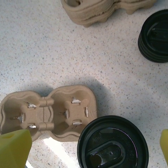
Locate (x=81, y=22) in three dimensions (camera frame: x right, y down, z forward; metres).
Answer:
(-0.006, -0.130, 0.293)

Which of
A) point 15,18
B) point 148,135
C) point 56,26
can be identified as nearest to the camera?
point 148,135

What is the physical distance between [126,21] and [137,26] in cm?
3.0

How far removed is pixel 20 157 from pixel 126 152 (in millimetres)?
118

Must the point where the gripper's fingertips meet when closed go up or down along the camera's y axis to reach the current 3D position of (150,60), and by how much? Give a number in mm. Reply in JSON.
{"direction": "up", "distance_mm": 84}

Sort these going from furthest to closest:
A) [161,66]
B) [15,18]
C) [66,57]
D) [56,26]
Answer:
[15,18], [56,26], [66,57], [161,66]

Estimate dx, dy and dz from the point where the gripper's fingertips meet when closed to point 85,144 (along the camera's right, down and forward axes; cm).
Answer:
(-0.6, 3.8, 7.3)

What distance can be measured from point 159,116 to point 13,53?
38.9 centimetres

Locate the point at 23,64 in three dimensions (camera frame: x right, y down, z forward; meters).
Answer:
(-0.158, -0.051, 0.368)

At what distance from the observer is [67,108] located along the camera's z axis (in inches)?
12.07

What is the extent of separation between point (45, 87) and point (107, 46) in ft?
0.58

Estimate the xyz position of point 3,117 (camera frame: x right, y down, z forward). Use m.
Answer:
(-0.169, 0.070, 0.297)

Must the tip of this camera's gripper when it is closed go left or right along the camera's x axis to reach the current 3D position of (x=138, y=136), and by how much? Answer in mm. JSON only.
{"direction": "right", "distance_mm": 59}

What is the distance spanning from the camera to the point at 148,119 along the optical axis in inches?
10.33

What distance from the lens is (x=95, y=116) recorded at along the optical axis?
0.25 m

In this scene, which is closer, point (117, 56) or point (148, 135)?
point (148, 135)

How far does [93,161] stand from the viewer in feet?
0.53

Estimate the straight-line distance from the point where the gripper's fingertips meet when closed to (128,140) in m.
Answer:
0.09

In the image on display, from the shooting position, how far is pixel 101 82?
0.30m

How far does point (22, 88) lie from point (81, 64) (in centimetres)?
16.0

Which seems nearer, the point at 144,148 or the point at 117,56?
the point at 144,148

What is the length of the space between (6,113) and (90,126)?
215 mm

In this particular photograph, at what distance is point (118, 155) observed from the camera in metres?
0.16

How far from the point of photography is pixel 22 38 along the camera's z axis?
15.33 inches

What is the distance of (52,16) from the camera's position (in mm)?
382

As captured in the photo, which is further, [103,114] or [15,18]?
[15,18]

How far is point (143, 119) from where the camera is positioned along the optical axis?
0.27m
